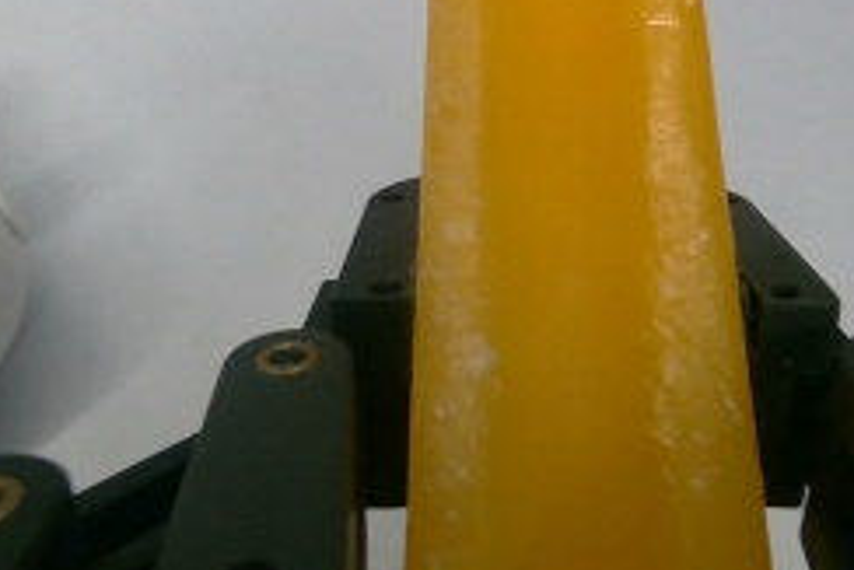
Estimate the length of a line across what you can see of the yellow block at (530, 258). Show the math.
Physical size ~ 3.2 cm
Opposite edges: (418, 258), (733, 258)
Size in pixels = 733 - 418 = 315 px
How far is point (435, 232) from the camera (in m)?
0.079
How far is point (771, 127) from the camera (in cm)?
26.6
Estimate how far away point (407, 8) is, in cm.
26.9
